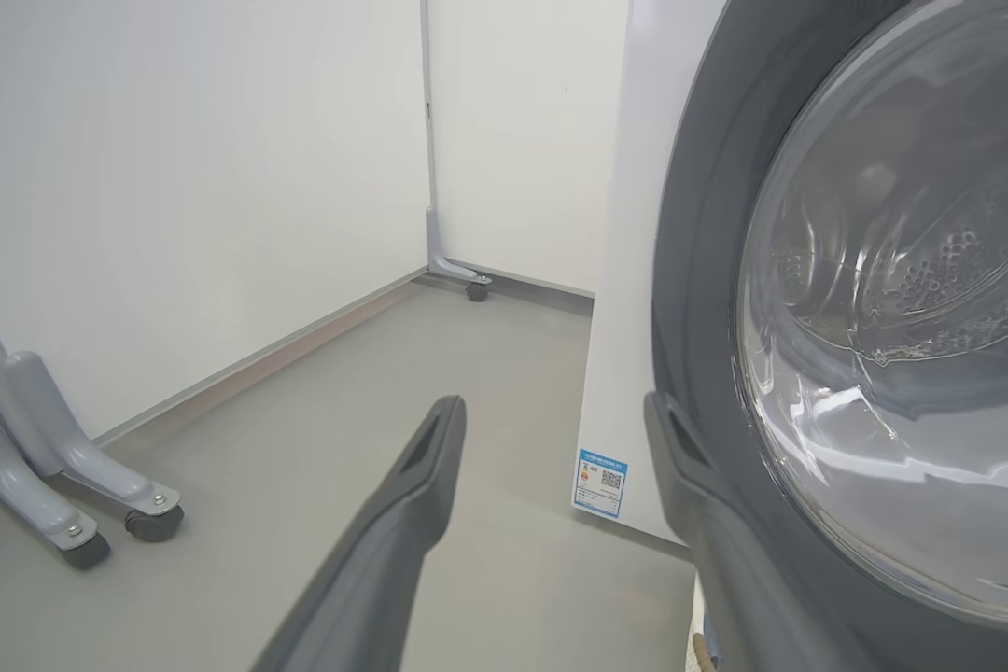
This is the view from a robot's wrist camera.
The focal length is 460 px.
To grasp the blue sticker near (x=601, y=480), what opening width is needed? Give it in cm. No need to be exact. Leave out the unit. 6
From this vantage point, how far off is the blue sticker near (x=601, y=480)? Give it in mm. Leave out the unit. 565
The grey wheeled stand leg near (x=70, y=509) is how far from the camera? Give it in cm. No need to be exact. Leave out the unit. 51
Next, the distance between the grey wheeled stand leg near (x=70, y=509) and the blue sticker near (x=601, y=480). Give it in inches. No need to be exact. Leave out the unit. 25
